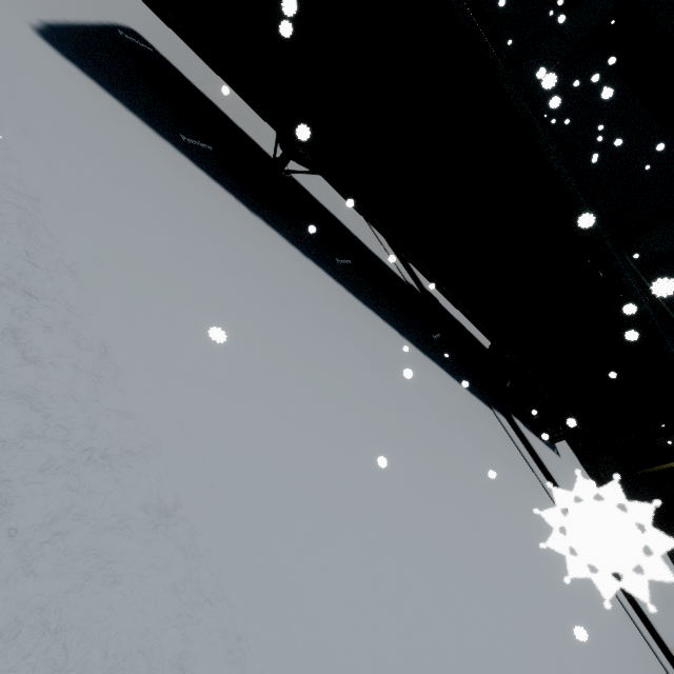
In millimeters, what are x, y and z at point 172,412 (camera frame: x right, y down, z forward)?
(-1567, 716, 3205)

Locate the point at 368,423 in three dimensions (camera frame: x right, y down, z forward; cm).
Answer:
(48, 134, 521)

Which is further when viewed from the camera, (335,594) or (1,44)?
(1,44)

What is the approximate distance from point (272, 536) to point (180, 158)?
560 centimetres

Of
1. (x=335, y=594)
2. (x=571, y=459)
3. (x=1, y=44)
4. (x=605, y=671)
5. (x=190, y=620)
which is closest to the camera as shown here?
(x=190, y=620)

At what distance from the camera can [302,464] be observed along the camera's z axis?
3.94 metres

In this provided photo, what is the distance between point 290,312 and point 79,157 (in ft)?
10.5

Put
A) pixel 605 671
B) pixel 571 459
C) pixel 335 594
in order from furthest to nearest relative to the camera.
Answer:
pixel 571 459 > pixel 605 671 > pixel 335 594

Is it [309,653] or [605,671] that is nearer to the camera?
[309,653]

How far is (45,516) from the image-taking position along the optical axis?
2.17 m

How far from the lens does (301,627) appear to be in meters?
3.00

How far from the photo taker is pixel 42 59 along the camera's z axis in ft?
14.6

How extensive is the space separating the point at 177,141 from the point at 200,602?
6304 mm

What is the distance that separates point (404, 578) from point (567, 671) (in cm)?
405

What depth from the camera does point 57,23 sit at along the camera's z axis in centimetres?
505

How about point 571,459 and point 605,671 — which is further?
point 571,459

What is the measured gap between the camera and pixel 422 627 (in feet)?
12.9

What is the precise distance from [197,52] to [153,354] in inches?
169

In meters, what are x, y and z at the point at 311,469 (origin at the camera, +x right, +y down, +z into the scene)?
(-0.31, 1.57, 4.00)

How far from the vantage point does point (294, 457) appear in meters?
3.91

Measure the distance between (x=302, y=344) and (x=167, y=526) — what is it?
292 centimetres

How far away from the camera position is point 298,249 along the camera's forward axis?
6578mm

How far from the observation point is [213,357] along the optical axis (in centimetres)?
385
